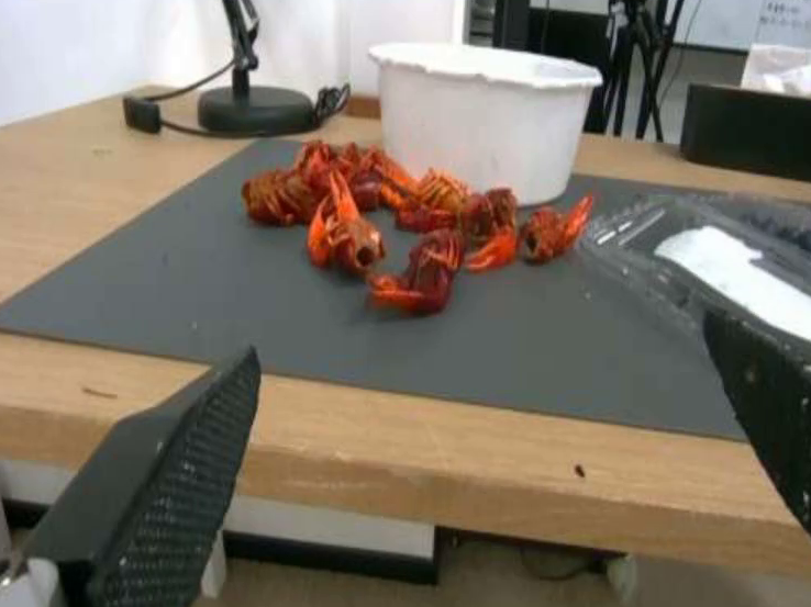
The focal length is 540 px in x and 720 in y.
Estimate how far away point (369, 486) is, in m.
0.23
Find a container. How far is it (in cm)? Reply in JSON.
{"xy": [487, 115], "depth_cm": 44.4}
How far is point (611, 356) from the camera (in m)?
0.30
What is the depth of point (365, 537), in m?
1.16
